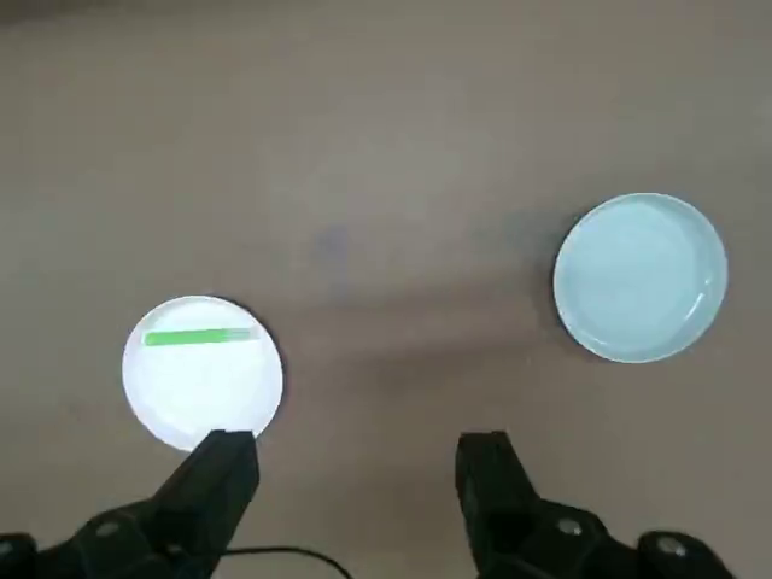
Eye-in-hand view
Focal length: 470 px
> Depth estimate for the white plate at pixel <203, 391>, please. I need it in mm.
The white plate at pixel <203, 391> sits about 537 mm away.
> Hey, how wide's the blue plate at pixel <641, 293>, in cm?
Close to 18.7 cm.
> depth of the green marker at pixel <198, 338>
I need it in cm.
Its depth is about 53.0 cm.
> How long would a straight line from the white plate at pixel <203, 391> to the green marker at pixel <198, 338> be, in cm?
Straight line: 6.3 cm.
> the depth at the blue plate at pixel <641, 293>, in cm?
It's 51.1 cm away.
